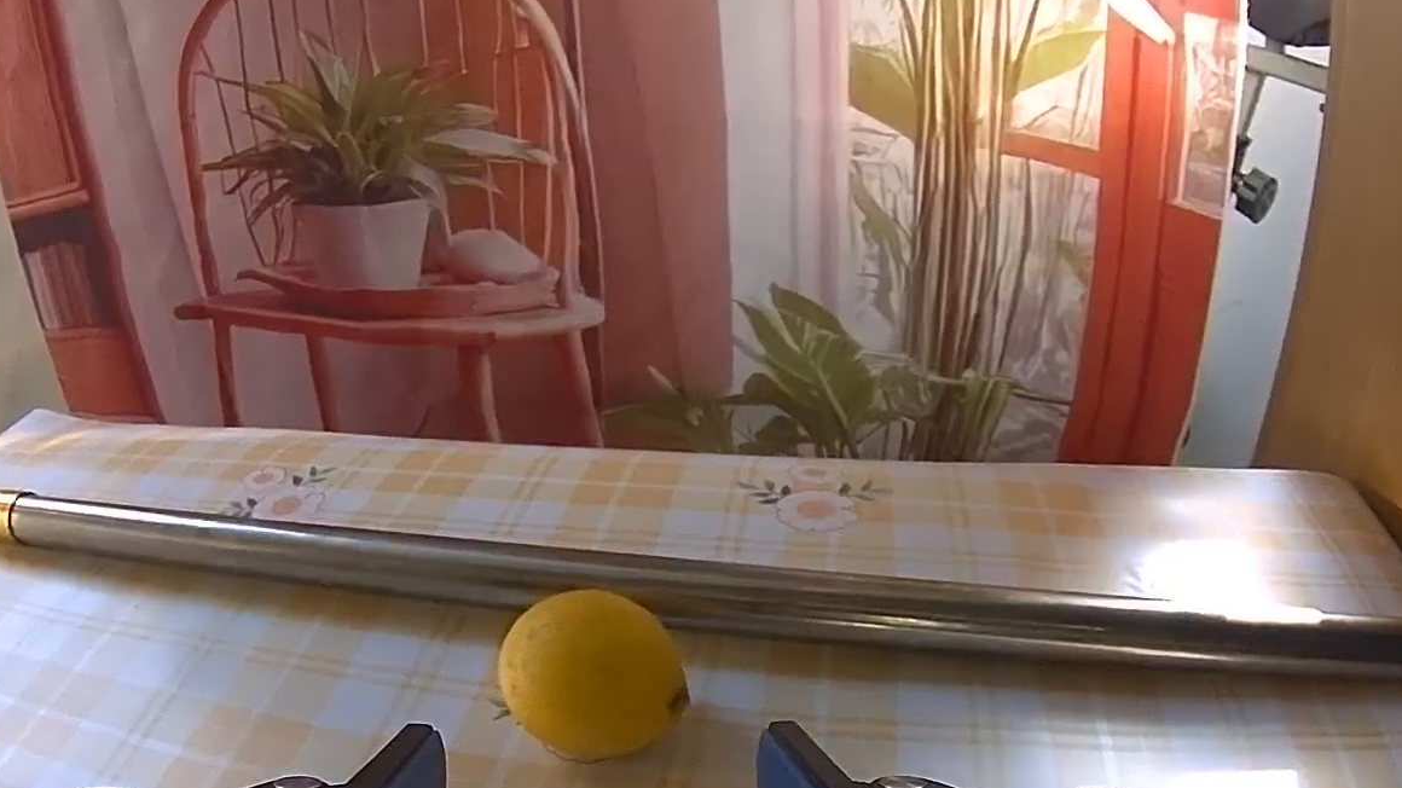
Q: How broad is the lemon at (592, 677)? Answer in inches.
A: I'd put it at 2.4 inches.
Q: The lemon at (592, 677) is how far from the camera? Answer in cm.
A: It's roughly 28.4 centimeters from the lens.
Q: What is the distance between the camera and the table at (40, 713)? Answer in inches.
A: Maybe 13.3 inches.
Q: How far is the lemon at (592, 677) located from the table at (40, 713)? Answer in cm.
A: Best guess: 25.2 centimeters.
